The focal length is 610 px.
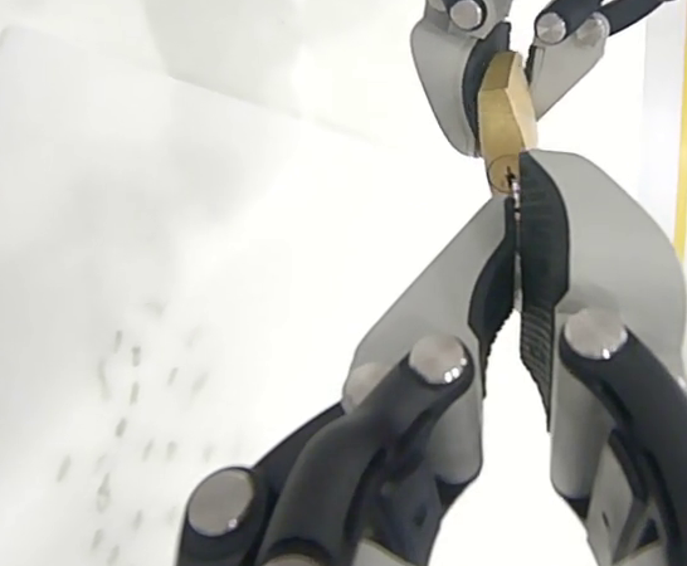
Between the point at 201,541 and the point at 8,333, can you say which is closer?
the point at 201,541

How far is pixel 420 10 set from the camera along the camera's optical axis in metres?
0.321

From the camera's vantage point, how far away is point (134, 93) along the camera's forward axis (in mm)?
259

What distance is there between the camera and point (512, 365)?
16.33 inches

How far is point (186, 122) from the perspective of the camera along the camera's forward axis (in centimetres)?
27.1

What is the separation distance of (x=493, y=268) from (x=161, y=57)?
20.7 cm

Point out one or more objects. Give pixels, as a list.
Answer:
- key (511, 203)

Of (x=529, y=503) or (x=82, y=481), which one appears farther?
(x=529, y=503)

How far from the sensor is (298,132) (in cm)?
29.8

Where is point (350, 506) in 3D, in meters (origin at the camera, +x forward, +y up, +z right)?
(0.077, -0.026, 0.001)

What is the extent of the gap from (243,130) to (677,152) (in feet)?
6.801

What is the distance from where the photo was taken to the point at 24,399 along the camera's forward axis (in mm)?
263

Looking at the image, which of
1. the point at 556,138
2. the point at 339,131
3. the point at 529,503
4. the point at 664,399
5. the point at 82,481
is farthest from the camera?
the point at 529,503

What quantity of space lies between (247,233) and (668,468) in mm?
246

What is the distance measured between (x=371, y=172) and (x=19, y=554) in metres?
0.221

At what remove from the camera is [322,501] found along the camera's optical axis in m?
0.077

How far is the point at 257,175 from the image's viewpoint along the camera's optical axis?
0.292 m

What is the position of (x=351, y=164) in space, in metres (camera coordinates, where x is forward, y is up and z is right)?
(0.316, 0.062, 0.006)
